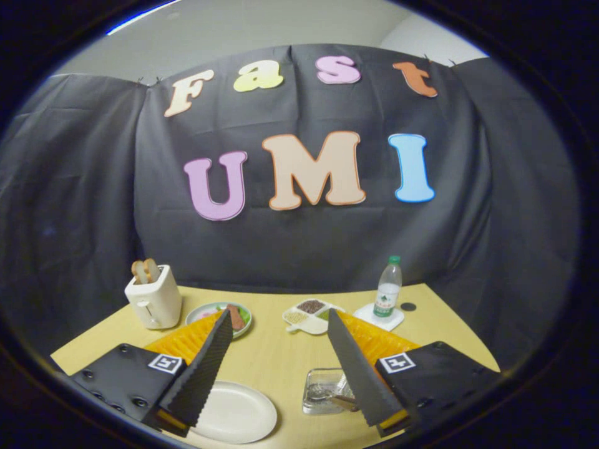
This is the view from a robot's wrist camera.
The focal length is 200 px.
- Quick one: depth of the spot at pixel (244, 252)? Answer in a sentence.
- From the lens, the spot at pixel (244, 252) is about 31.2 in away.
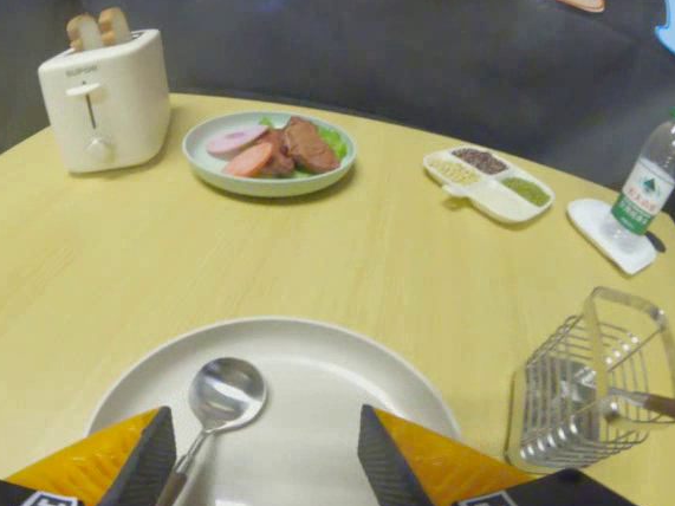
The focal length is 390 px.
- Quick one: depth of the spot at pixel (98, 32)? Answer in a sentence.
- From the lens, the spot at pixel (98, 32) is about 13.6 in away.
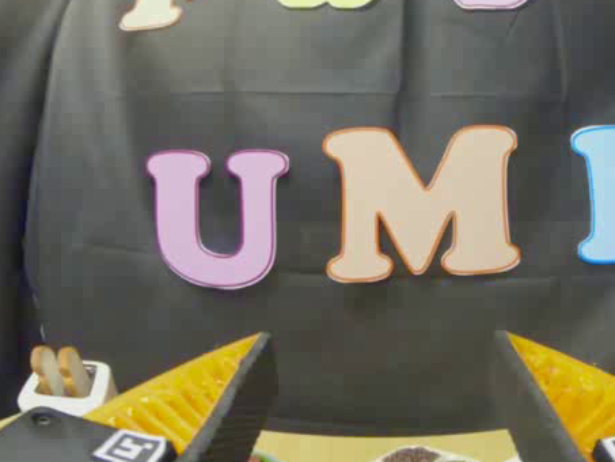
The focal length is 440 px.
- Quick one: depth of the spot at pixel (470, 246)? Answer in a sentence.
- From the lens, the spot at pixel (470, 246) is about 29.3 in away.
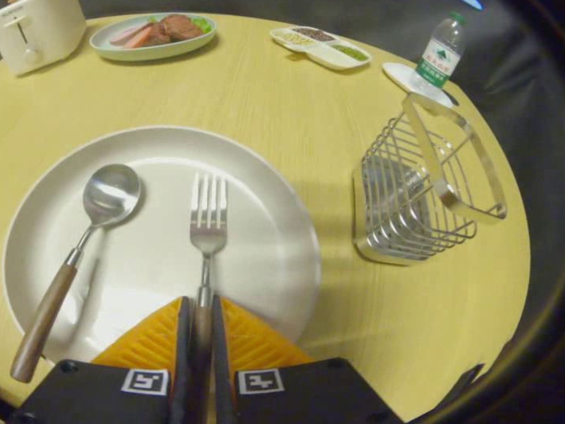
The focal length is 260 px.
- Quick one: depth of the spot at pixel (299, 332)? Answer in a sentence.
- From the lens, the spot at pixel (299, 332) is about 5.4 in away.
